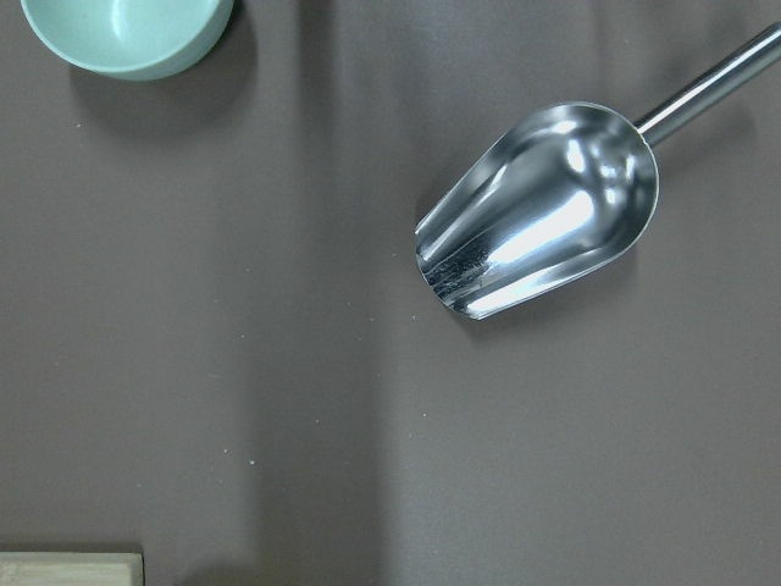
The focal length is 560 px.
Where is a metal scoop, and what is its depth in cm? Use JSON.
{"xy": [557, 200], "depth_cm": 34.4}
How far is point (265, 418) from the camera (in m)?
0.370
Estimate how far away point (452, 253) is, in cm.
35.9
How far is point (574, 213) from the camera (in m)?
0.342
